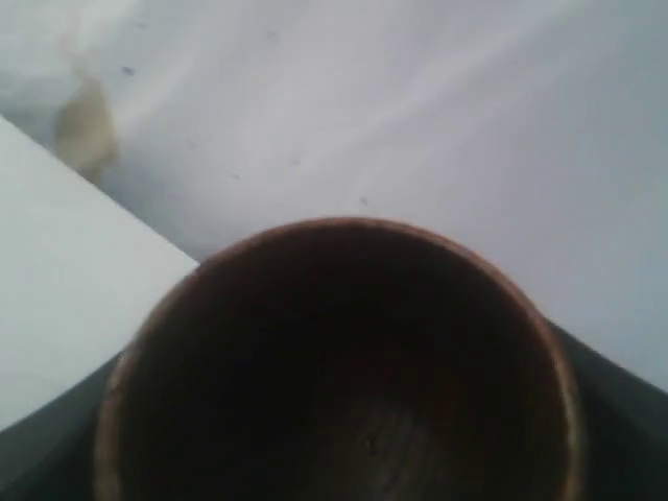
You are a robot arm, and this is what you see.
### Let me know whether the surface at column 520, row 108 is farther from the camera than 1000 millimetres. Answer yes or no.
No.

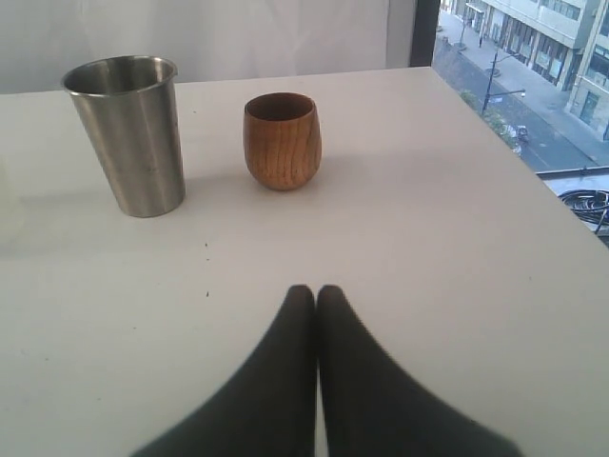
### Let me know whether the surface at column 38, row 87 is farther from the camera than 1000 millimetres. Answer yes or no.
No.

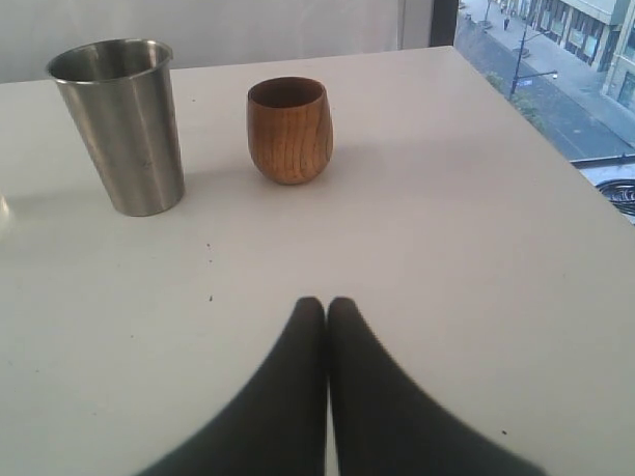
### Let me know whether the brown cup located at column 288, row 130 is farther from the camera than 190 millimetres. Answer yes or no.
Yes.

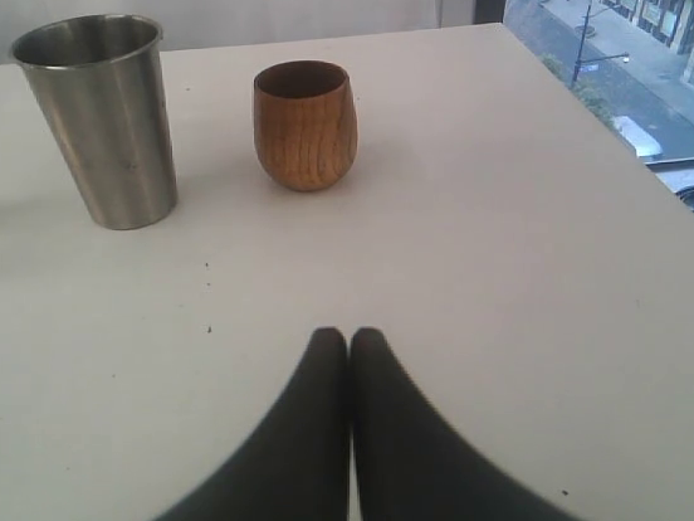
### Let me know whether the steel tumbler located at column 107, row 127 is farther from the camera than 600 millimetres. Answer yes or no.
No.

